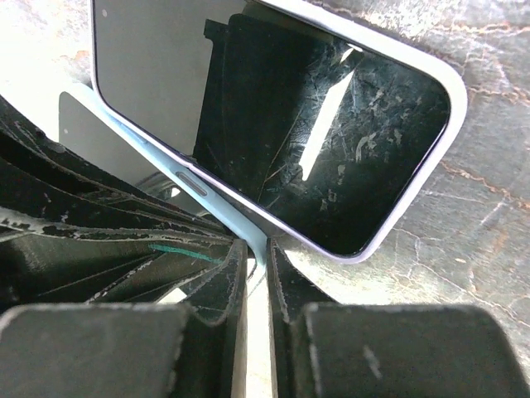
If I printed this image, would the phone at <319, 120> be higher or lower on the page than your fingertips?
higher
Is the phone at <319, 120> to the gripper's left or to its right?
right
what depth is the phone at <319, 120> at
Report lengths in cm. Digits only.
10.3
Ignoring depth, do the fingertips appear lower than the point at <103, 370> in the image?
no
